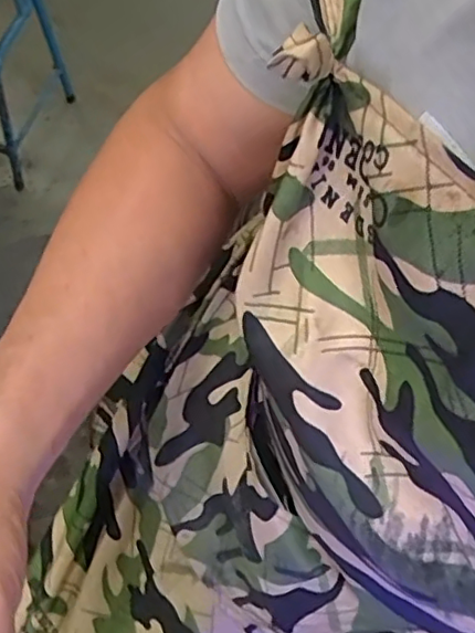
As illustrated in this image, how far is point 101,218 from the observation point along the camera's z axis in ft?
1.127

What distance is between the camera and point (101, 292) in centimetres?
32.9

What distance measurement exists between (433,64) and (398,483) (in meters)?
0.171

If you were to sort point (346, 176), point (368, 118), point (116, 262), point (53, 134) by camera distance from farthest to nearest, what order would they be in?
point (53, 134)
point (116, 262)
point (346, 176)
point (368, 118)

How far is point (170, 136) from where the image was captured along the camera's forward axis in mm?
364

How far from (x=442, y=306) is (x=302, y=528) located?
210mm

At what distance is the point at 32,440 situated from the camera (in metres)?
0.298

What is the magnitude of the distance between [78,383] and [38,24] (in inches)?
50.40

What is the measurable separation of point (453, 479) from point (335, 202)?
11.8cm

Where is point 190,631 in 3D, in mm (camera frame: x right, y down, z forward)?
(-34, 222, 463)

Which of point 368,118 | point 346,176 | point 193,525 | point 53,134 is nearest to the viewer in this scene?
point 368,118

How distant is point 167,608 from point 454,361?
334 mm

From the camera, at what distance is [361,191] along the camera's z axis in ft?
0.862

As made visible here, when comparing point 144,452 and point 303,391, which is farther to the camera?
point 144,452

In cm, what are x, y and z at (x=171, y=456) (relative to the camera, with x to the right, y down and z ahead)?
(-5.0, 10.5, 48.7)

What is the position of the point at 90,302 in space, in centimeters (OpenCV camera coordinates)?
(-7.6, -0.8, 32.7)

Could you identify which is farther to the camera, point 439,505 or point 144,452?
point 144,452

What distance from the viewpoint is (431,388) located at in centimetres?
24.3

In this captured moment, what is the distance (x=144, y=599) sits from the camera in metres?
0.475

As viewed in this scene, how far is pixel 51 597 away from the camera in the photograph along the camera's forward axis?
49.0 centimetres

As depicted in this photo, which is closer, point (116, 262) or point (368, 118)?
point (368, 118)

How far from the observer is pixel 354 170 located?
264 millimetres

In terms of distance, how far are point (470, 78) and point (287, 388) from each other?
14.7cm
